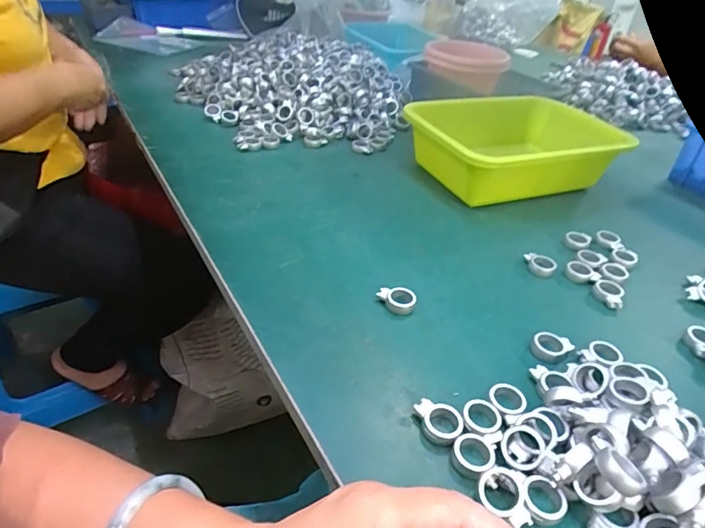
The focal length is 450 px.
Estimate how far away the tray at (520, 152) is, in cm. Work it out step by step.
Opposite edges: (414, 157), (638, 139)
Actual span ≈ 30.5 cm
Apparent span = √((638 - 414)² + (157 - 139)²) = 225 px
Depth = focal length × actual span / apparent span = 450 × 30.5 / 225 = 61.0 cm
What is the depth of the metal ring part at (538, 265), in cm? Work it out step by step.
Opposite edges: (523, 256), (557, 268)
Actual span ≈ 3.7 cm
Apparent span = √((557 - 523)² + (268 - 256)²) = 36 px
Depth = focal length × actual span / apparent span = 450 × 3.7 / 36 = 46.2 cm
